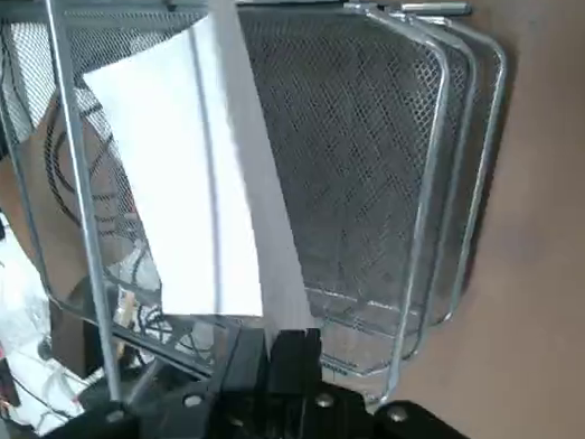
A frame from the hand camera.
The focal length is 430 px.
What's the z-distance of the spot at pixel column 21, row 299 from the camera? 87.1 cm
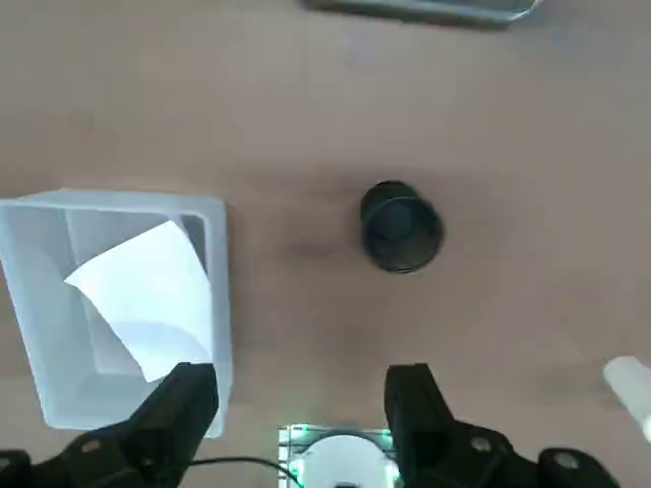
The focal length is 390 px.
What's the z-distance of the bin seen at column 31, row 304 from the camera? 48.9 cm
